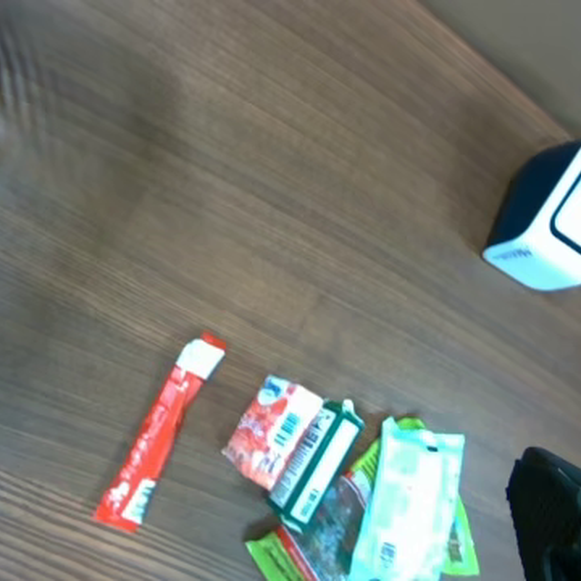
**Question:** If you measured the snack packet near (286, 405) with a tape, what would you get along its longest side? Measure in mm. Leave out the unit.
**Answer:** 73

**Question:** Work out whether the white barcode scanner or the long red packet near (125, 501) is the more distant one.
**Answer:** white barcode scanner

